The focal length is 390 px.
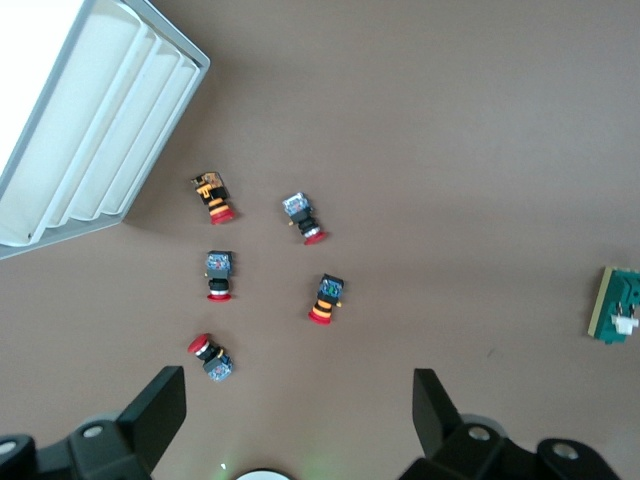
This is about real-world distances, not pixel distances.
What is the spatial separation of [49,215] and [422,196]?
489 millimetres

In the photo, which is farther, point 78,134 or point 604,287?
point 604,287

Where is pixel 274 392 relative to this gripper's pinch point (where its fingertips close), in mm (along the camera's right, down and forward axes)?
(-75, 196, 510)

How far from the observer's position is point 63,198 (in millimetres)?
428

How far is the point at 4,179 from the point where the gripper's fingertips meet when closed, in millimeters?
326

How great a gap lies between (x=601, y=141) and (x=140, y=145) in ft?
2.238

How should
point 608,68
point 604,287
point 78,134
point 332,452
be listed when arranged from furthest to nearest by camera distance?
point 332,452 → point 604,287 → point 608,68 → point 78,134

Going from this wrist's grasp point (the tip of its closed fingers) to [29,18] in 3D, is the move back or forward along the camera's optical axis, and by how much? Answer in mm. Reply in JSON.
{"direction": "forward", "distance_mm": 133}

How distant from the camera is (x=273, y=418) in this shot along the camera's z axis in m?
0.685

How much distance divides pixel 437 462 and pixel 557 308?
673 millimetres

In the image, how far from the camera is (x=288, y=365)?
2.179 ft

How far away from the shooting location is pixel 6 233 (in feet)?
1.215

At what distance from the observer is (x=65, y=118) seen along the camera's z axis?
354 millimetres

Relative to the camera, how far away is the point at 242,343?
2.149 ft

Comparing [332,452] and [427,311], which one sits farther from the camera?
[332,452]

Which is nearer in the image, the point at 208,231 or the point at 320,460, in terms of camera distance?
the point at 208,231

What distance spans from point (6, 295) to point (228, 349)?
14.69 inches

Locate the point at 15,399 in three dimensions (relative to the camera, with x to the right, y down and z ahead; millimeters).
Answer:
(-536, 270, 671)

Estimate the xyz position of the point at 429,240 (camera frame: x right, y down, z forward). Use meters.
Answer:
(0.170, -0.006, 0.621)

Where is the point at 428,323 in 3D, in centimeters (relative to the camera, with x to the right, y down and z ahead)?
(17.7, 13.3, 65.1)

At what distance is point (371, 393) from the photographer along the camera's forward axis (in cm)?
67.7

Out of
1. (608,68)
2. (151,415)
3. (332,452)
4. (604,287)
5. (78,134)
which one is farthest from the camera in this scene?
(332,452)

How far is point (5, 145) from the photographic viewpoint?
31.5cm

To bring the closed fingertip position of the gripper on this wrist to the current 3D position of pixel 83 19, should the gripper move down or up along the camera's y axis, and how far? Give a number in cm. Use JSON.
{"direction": "up", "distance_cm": 23.8}

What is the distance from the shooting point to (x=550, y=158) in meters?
0.597

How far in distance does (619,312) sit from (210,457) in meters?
0.739

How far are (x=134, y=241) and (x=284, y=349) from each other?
0.301m
